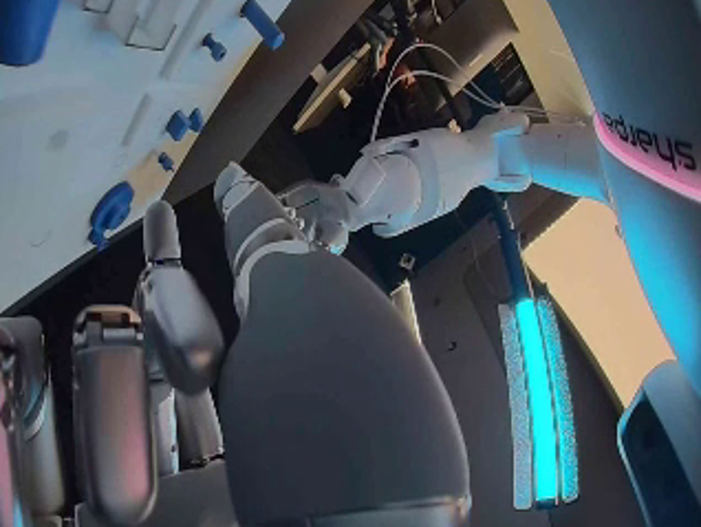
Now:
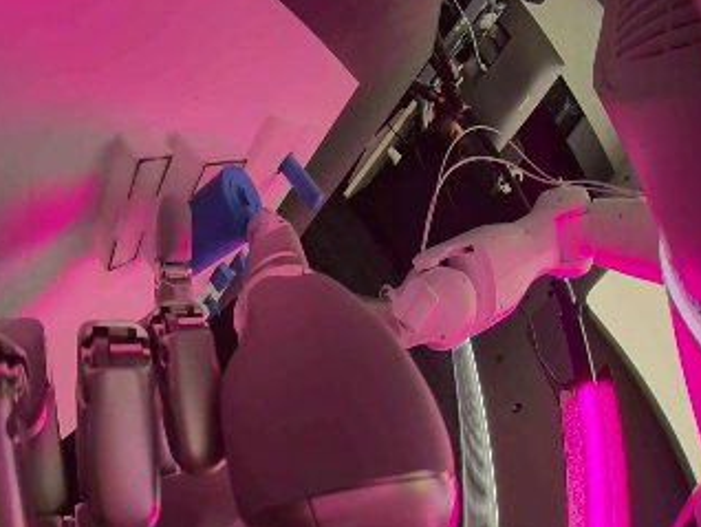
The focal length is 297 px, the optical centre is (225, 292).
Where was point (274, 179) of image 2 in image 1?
[238, 18]
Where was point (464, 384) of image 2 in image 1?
[402, 326]
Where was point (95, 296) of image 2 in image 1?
[61, 64]
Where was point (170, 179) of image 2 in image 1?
out of view
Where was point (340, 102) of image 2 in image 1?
out of view
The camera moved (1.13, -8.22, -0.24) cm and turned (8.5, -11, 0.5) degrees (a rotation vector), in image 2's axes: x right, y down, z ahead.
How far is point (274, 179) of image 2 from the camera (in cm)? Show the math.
Same point in image 1: (238, 18)
Lens distortion: too large to triangulate
Depth ≈ 25.1 cm
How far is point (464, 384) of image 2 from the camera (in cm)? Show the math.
Same point in image 1: (402, 326)
Lens distortion: too large to triangulate
Depth ≈ 226.8 cm
